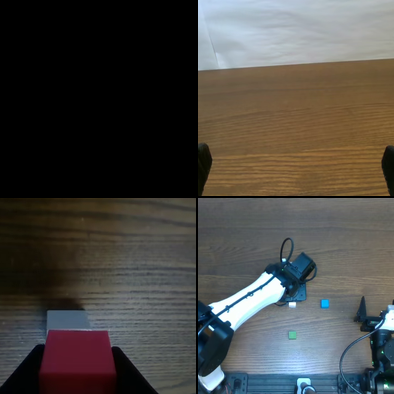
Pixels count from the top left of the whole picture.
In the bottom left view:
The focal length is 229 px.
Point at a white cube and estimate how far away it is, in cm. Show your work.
Position in the image: (66, 320)
Edges: (46, 320), (88, 319)
Size in pixels = sqrt((88 - 46)^2 + (320 - 319)^2) = 42 px
Physical size: about 2.6 cm
Depth = focal length * physical size / size in pixels = 229 * 2.6 / 42 = 14.2 cm
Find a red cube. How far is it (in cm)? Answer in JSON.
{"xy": [77, 353], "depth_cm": 8.2}
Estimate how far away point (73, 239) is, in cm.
14.1
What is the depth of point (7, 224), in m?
0.14
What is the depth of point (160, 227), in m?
0.14
